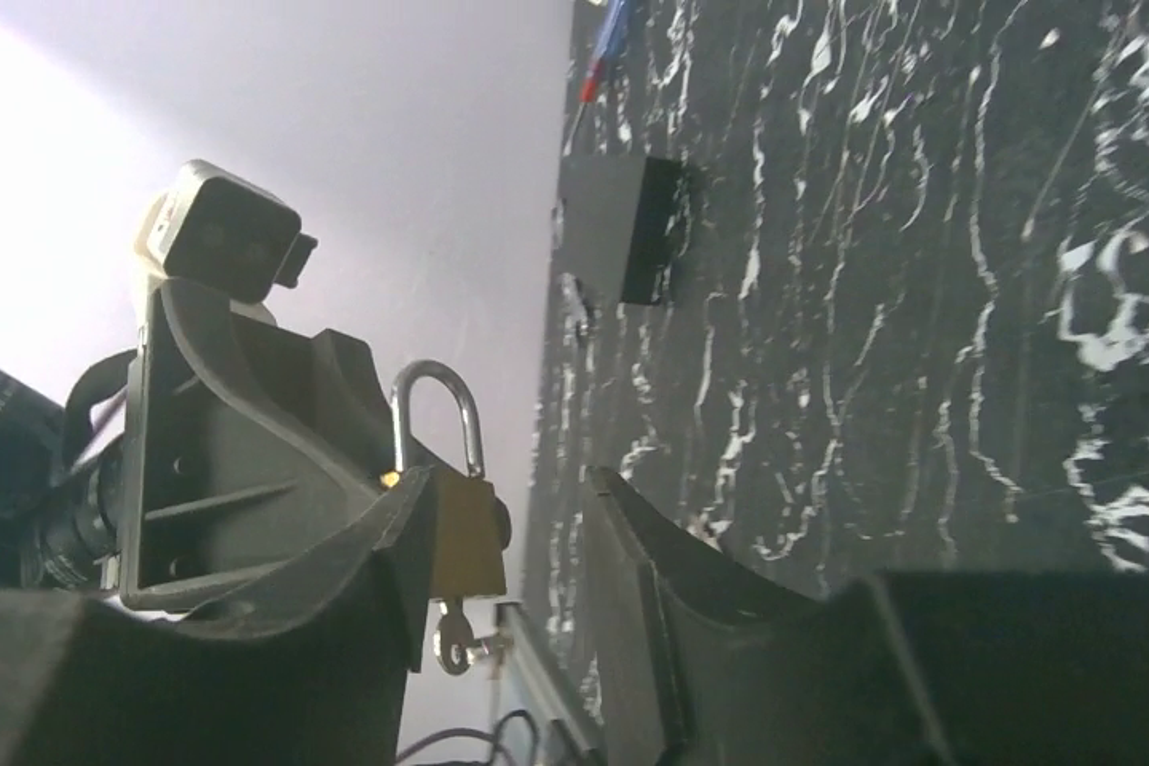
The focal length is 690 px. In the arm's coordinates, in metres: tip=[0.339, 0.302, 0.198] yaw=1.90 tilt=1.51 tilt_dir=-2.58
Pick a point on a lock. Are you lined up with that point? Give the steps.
Lock: pixel (469, 565)
Spot straight below the gripper: (1118, 519)
Gap right in the image ≈ -0.039 m
Gap up in the image ≈ -0.011 m
Image right, in the arm's axes = (cos(yaw), sin(yaw)) = (cos(1.90), sin(1.90)) = (-0.323, 0.946)
Image up, in the arm's axes = (-sin(yaw), cos(yaw)) = (-0.946, -0.323)
Move = gap right · image right + gap up · image up = -0.039 · (-0.323, 0.946) + (-0.011) · (-0.946, -0.323) = (0.023, -0.033) m
Goal = tip + move = (0.339, 0.302) + (0.023, -0.033) = (0.362, 0.269) m
Distance to move = √(0.023² + (-0.033)²) = 0.040 m
Lined up (within 0.02 m)? 0.040 ≥ 0.02, so no
